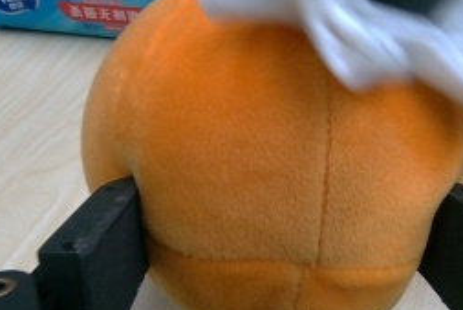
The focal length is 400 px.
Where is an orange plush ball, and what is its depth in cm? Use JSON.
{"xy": [290, 180], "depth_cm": 7.0}
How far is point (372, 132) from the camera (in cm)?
6.8
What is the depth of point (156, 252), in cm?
8.6
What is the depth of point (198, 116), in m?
0.070
